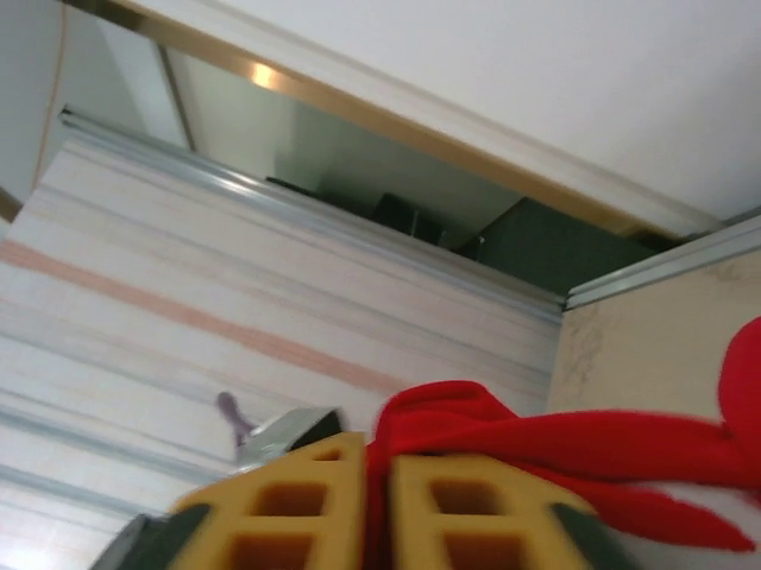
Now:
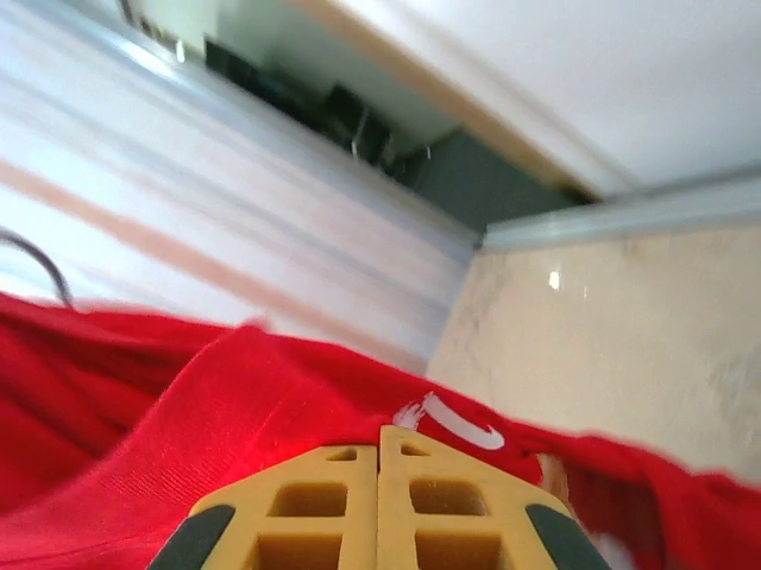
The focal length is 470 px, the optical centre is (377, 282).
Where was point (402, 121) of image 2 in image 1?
[452, 215]
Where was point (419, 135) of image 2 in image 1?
[470, 225]
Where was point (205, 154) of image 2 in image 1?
[309, 265]
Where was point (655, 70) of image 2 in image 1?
[702, 116]
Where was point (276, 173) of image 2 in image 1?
[370, 271]
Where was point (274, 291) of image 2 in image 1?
[383, 376]
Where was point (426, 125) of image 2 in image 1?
[475, 214]
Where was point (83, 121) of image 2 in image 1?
[212, 254]
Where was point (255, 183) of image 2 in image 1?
[353, 282]
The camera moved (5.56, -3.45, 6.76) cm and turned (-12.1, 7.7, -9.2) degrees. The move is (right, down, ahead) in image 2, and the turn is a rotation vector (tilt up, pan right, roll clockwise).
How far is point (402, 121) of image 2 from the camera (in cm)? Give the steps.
Same point in image 1: (452, 215)
Lens distortion: small
Corrected for the turn = (452, 215) rotated by (12.1, -7.7, 9.2) degrees = (409, 120)
Parallax in x = 409 - 402 = 7 px, too small to triangulate
Depth: about 355.2 cm
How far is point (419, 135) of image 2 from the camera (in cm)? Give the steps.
Same point in image 1: (470, 225)
Lens distortion: small
Corrected for the turn = (470, 225) rotated by (12.1, -7.7, 9.2) degrees = (425, 134)
Parallax in x = 425 - 419 = 6 px, too small to triangulate
Depth: about 362.3 cm
